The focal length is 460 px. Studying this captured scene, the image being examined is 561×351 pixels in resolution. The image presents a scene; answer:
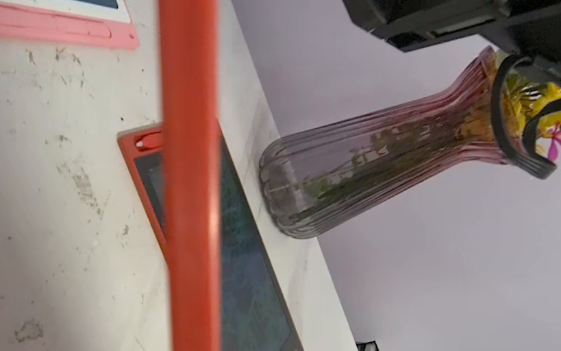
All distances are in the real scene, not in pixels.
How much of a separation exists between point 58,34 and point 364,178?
0.29m

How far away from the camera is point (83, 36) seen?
284mm

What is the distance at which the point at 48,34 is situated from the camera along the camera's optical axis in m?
0.26

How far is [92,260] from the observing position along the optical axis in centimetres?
23.2

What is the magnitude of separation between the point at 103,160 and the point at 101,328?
9.5 centimetres

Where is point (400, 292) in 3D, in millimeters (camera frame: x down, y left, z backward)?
(153, -161, -648)

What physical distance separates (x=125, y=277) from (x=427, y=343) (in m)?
0.53

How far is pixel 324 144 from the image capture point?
475mm

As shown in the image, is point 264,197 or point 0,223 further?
point 264,197

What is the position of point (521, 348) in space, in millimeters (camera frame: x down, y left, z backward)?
(213, -308, -621)

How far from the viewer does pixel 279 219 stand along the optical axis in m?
0.47

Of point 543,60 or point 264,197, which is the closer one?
point 543,60

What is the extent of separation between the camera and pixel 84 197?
9.58 inches

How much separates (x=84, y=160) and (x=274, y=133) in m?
0.32

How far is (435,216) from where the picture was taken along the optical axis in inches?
24.24

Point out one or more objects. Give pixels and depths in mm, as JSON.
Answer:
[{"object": "tablet", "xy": [252, 288], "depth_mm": 381}]

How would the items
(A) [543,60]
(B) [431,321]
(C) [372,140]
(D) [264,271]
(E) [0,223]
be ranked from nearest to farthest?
(E) [0,223] < (A) [543,60] < (D) [264,271] < (C) [372,140] < (B) [431,321]

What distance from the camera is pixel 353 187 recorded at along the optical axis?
463 millimetres
